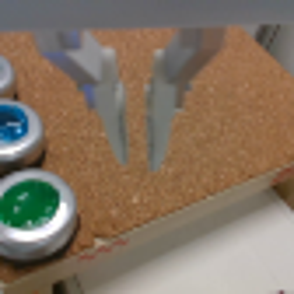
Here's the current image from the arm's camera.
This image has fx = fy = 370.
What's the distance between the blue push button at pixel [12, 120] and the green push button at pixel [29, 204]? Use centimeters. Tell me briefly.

About 8.3 cm.

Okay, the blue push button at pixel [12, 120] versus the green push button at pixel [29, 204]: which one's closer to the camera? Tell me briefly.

The closer one is the green push button.

